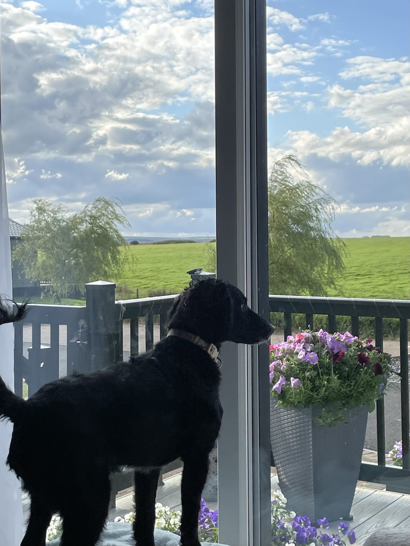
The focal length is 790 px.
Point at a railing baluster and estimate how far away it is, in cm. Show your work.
Pixel: (381, 401)
Edge pixels: (378, 317), (382, 465)
Span in the image = √((382 - 378)² + (465 - 317)²) = 148 px
Physical span ≈ 68.7 cm
Depth = focal length · physical span / span in the image = 790 · 68.7 / 148 = 366.7 cm
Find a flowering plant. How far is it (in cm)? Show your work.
Pixel: (328, 372)
Edge pixels: (269, 369), (388, 375)
Span in the image = √((388 - 269)² + (375 - 369)²) = 119 px
Physical span ≈ 56.8 cm
Depth = focal length · physical span / span in the image = 790 · 56.8 / 119 = 377.1 cm
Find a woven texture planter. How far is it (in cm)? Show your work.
Pixel: (317, 459)
Edge pixels: (305, 408), (331, 520)
Span in the image = √((331 - 305)² + (520 - 408)²) = 115 px
Physical span ≈ 54.9 cm
Depth = focal length · physical span / span in the image = 790 · 54.9 / 115 = 377.1 cm
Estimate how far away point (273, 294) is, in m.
3.910
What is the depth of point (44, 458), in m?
3.042
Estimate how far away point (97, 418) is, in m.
3.070
